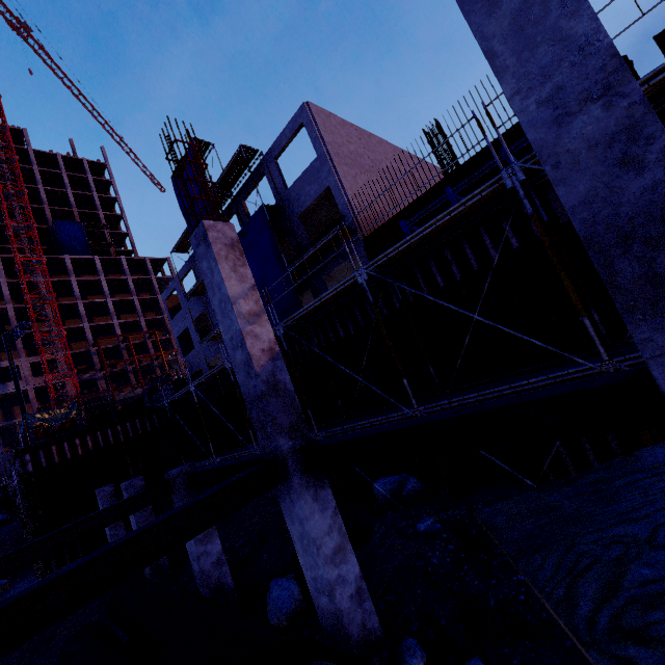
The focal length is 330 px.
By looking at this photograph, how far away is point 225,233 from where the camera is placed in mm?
5957

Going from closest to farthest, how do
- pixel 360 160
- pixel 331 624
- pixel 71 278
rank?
1. pixel 331 624
2. pixel 360 160
3. pixel 71 278

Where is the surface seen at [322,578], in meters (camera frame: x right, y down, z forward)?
(-0.15, 3.68, 4.98)

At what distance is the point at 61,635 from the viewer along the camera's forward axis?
12.7 m

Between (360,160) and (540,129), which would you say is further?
(360,160)

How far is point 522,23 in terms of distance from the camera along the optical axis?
2.42m

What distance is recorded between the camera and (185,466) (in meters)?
8.72

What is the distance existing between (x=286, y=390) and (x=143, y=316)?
66.3 metres

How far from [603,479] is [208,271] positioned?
5.81 m

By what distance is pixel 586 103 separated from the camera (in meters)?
2.25

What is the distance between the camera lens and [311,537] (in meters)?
5.02

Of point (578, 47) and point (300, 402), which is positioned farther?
point (300, 402)

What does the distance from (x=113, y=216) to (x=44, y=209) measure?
1075cm

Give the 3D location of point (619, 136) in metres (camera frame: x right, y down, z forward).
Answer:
(1.87, -1.28, 2.17)

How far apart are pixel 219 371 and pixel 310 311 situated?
24.7 ft

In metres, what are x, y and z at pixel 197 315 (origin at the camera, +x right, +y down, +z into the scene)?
(-11.77, -1.50, 29.09)

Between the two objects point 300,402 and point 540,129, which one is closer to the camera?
point 540,129

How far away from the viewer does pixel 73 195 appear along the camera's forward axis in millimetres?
62719

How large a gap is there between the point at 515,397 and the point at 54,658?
18.2m

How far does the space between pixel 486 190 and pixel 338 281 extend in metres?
15.8

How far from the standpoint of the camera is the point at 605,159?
2.23 meters

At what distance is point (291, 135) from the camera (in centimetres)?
1869

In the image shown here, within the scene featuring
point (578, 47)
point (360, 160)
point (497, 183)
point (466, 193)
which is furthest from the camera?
point (360, 160)
